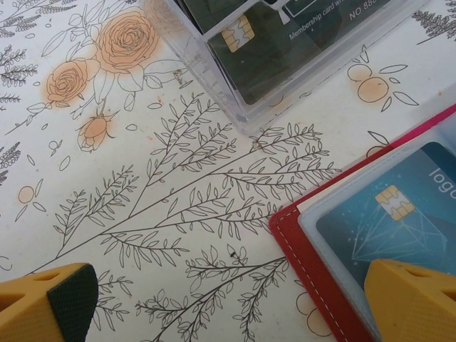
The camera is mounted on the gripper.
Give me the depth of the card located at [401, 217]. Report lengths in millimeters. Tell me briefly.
It's roughly 97 mm from the lens.

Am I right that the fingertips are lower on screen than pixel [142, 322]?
No.

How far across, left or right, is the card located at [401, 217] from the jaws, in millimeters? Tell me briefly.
60 mm to the right or so.

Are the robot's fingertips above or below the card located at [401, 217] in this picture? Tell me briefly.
The robot's fingertips appear below the card located at [401, 217] in the picture.

